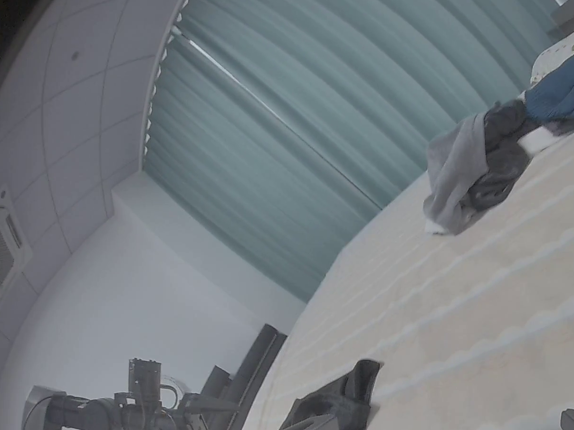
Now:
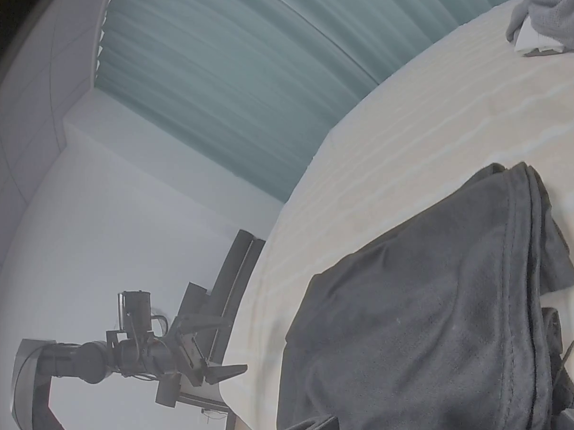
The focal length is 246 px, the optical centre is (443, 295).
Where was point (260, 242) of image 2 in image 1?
[281, 338]
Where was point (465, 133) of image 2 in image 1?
[381, 312]
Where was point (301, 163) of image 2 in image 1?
[321, 270]
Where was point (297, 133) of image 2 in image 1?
[316, 246]
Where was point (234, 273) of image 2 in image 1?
[256, 362]
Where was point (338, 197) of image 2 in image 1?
[323, 334]
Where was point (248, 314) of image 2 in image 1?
[260, 409]
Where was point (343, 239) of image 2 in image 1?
[317, 374]
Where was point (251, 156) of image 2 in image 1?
[278, 261]
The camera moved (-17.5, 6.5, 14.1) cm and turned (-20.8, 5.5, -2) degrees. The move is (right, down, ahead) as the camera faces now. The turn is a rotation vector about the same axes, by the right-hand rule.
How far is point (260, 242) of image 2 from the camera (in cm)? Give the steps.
In image 1: (281, 338)
Lens distortion: too large to triangulate
Estimated depth ≈ 196.4 cm
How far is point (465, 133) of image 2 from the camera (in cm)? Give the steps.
In image 1: (381, 312)
Lens distortion: too large to triangulate
Estimated depth ≈ 25.8 cm
